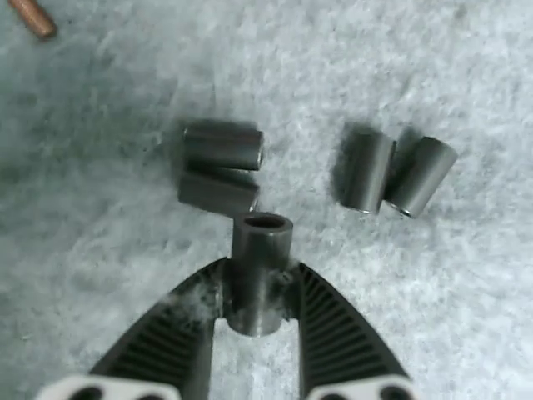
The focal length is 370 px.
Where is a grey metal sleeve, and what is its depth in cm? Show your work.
Pixel: (411, 189)
Endpoints: (397, 209), (442, 142)
Size in pixels = √((442 − 397)² + (209 − 142)²) = 81 px
True size ≈ 3.3 cm
Depth = focal length × true size / size in pixels = 370 × 3.3 / 81 = 15.1 cm
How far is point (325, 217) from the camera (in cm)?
17.4
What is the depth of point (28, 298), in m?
0.18
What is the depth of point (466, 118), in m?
0.17
